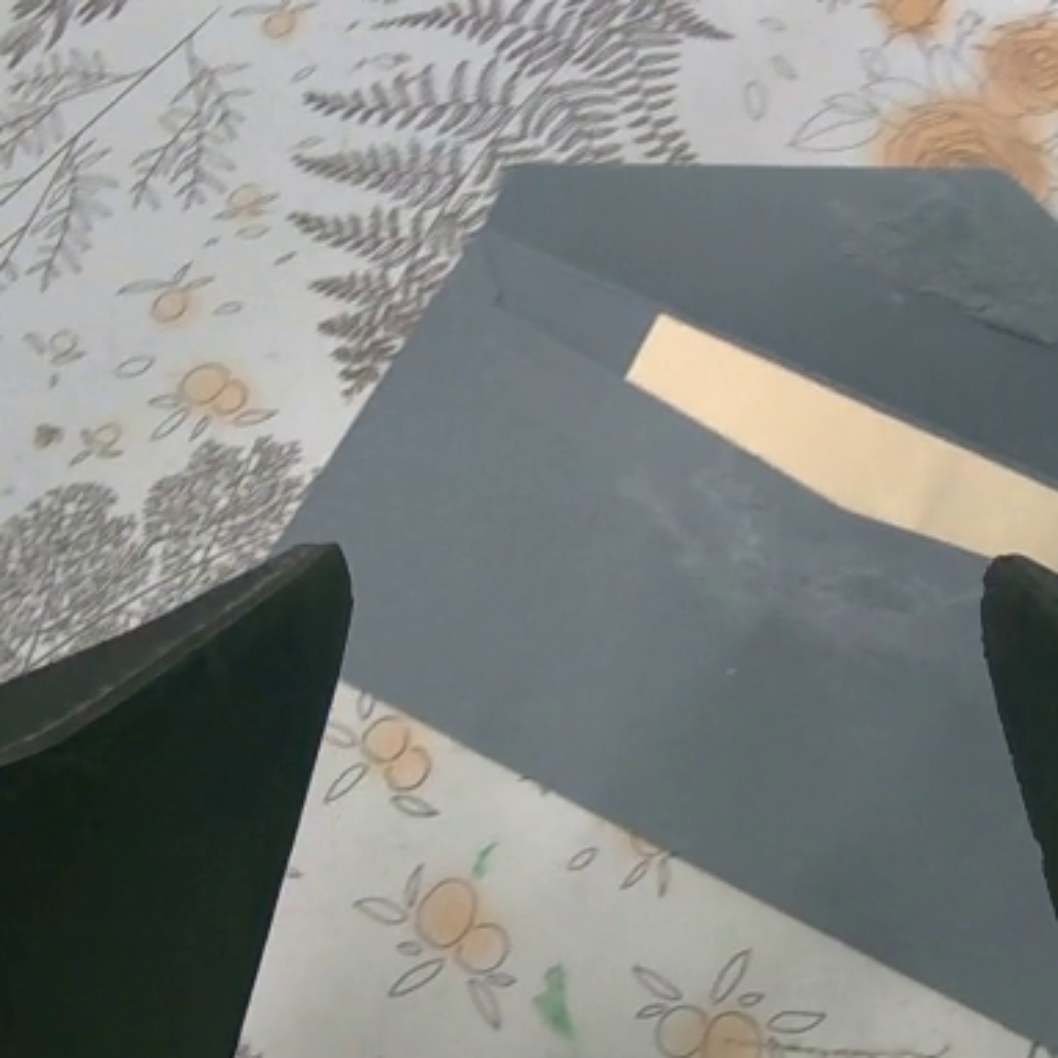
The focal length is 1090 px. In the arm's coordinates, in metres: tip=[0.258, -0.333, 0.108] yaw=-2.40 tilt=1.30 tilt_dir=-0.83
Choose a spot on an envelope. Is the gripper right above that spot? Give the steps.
Envelope: pixel (678, 484)
Spot straight below the gripper: (652, 699)
Gap right in the image ≈ 0.005 m
Gap up in the image ≈ 0.048 m
Image right, in the arm's axes = (cos(yaw), sin(yaw)) = (cos(-2.40), sin(-2.40)) = (-0.737, -0.675)
Image up, in the arm's axes = (-sin(yaw), cos(yaw)) = (0.675, -0.737)
Move = gap right × image right + gap up × image up = 0.005 × (-0.737, -0.675) + 0.048 × (0.675, -0.737) = (0.029, -0.039) m
Target = tip + move = (0.258, -0.333) + (0.029, -0.039) = (0.287, -0.372) m
Distance to move = √(0.029² + (-0.039)²) = 0.049 m
Lined up (within 0.02 m)? 0.049 ≥ 0.02, so no
